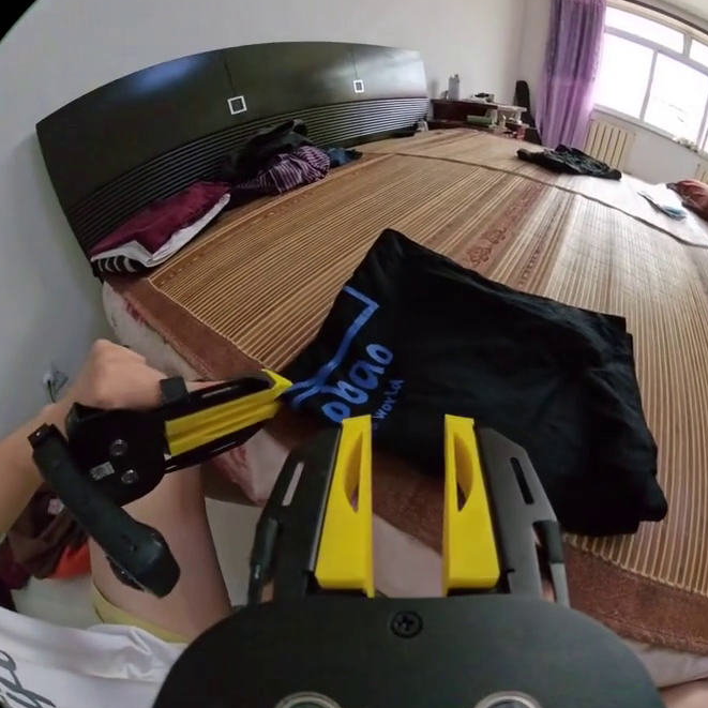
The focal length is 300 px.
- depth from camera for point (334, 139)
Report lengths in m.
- 1.592 m.
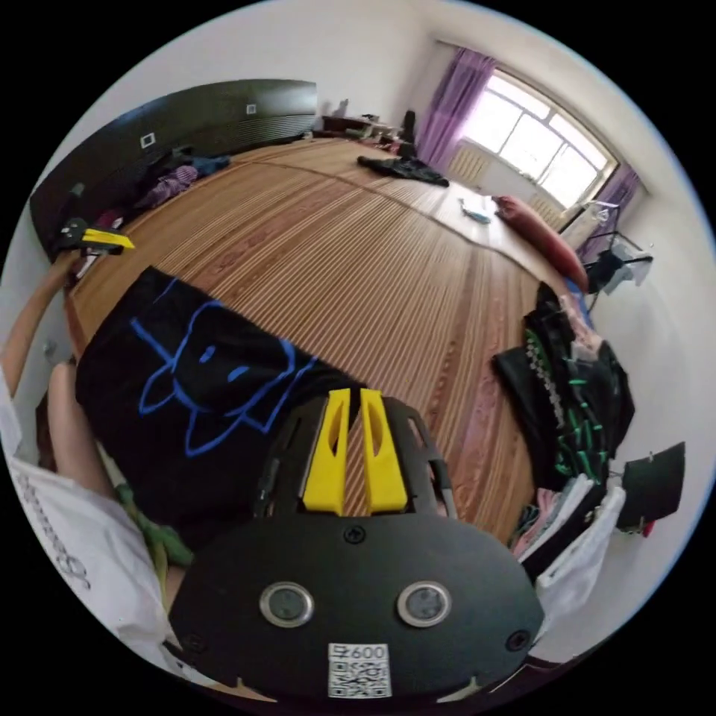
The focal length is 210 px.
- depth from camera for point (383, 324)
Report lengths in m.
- 0.478 m.
